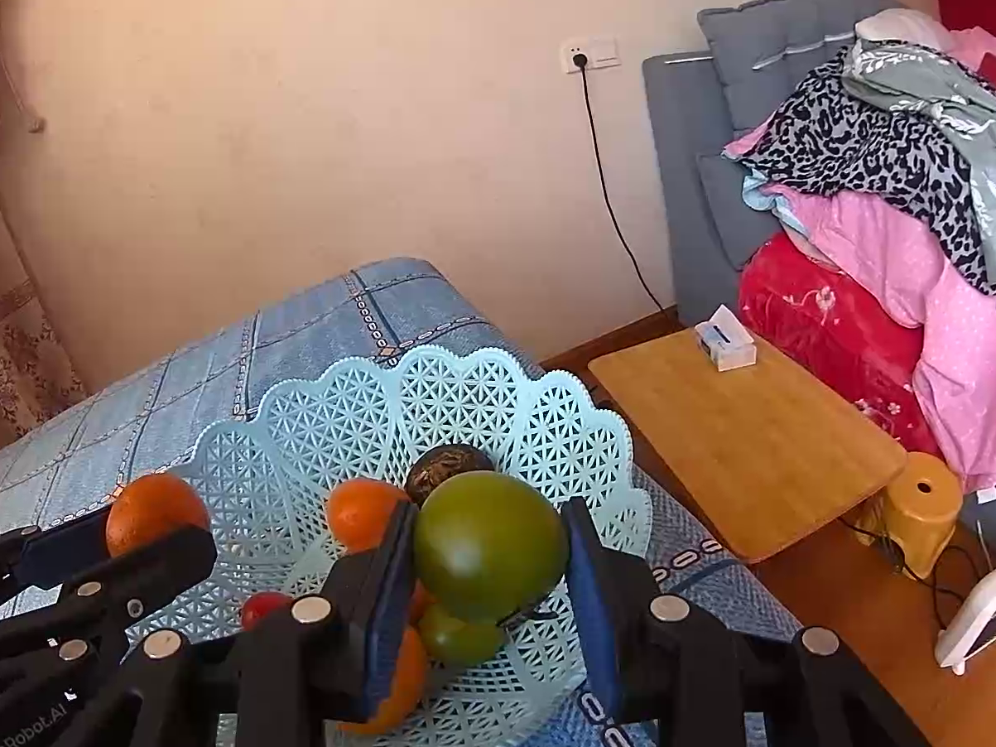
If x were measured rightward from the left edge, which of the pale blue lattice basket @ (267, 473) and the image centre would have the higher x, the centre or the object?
The centre.
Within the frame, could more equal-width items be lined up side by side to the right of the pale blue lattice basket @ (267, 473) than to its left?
Yes.
